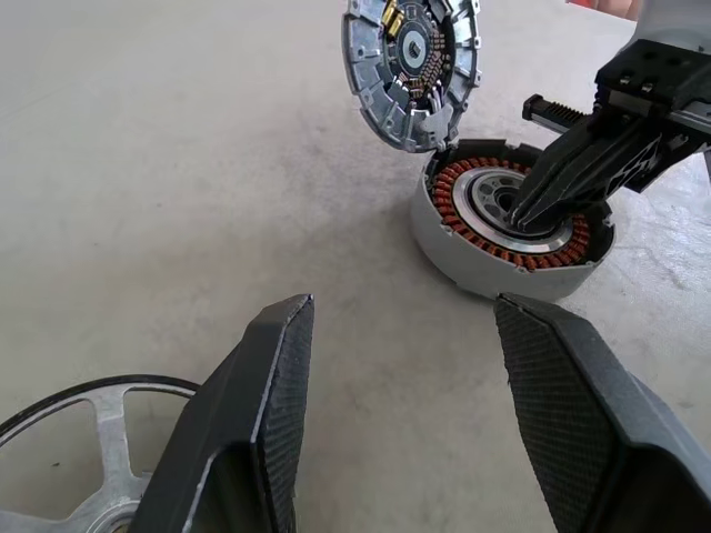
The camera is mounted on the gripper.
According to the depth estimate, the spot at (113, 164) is 22.3 cm from the camera.
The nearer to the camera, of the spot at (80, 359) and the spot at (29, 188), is the spot at (80, 359).
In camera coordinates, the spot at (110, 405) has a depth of 12.1 cm.
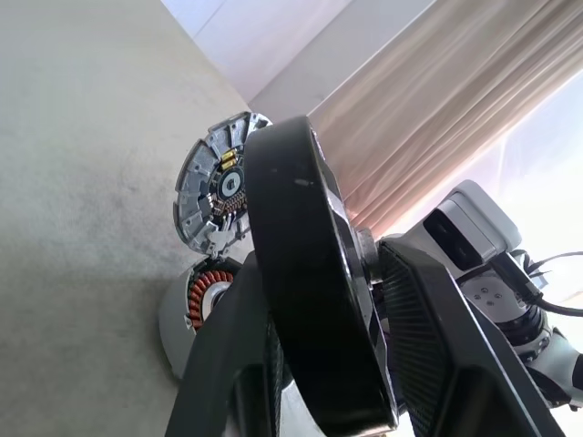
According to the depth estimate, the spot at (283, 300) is 6.5 cm from the camera.
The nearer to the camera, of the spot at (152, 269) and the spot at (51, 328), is the spot at (51, 328).
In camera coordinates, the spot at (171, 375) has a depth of 19.0 cm.
